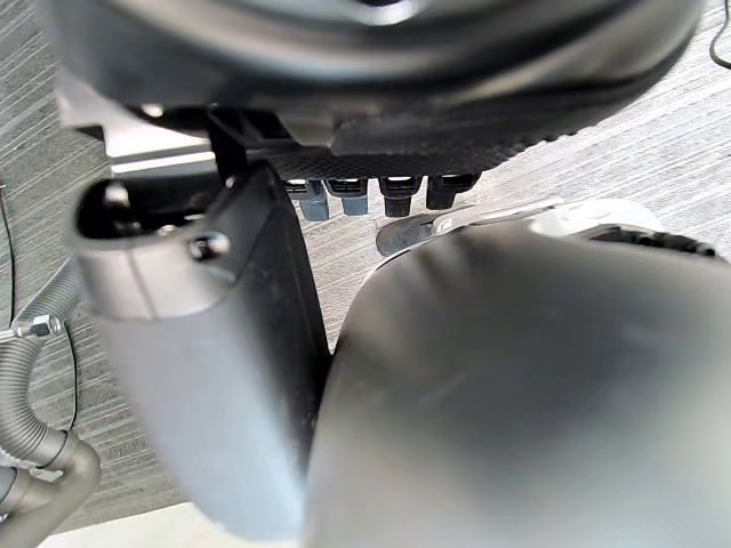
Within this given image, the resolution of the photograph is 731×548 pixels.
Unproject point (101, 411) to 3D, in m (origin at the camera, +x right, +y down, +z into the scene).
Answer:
(-0.630, 0.309, 0.798)

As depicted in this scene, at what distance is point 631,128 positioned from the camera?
567 millimetres

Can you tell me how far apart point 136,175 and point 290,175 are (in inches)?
1.69

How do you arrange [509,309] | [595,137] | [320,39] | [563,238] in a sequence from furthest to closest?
1. [595,137]
2. [563,238]
3. [509,309]
4. [320,39]

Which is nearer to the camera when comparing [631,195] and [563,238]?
[563,238]

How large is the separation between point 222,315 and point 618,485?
0.059 metres

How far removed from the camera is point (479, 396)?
0.062m

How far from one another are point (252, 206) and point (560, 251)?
0.285ft

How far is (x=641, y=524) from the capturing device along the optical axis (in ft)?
0.141

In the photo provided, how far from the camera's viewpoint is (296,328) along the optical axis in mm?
63

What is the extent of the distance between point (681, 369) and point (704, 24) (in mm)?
785

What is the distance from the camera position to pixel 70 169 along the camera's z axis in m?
0.714

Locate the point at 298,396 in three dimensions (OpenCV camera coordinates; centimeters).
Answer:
(-1.3, 2.1, 6.3)

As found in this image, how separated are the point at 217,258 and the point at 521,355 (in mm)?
63

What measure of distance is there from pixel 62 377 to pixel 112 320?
1.043 m

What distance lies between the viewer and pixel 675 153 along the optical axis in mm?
561

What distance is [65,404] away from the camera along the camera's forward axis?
0.809 metres

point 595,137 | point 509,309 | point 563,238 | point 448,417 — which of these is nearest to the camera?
point 448,417

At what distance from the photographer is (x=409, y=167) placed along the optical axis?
0.097 m

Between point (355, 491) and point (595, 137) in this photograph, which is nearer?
point (355, 491)

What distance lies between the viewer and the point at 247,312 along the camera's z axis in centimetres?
5.1

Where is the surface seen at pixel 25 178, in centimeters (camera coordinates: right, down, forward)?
(-74.3, -21.5, 72.7)

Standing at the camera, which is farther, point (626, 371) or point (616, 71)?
point (626, 371)
